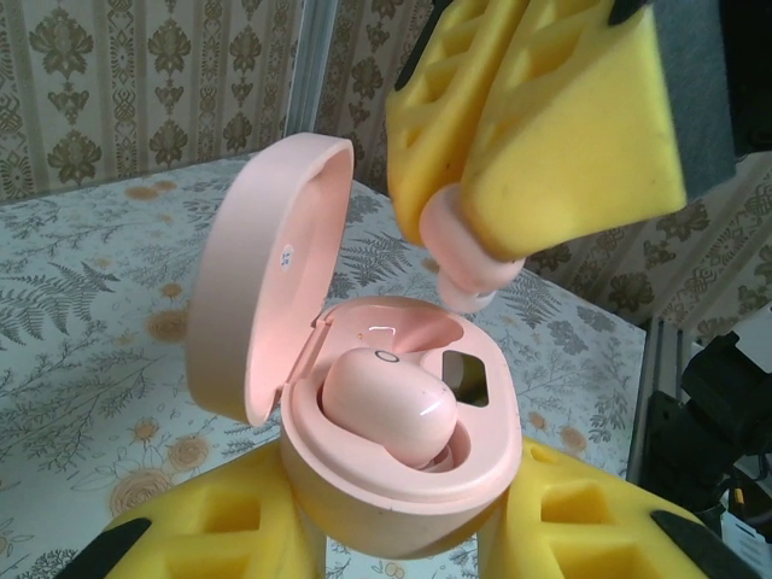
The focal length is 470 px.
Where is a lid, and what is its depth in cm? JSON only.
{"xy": [259, 278], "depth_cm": 5.7}
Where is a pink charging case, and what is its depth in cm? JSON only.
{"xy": [384, 509], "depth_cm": 6.0}
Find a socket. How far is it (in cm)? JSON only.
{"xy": [404, 327], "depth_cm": 10.5}
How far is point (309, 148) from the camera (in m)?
0.07
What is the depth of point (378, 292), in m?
0.59
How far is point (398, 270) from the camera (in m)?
0.64
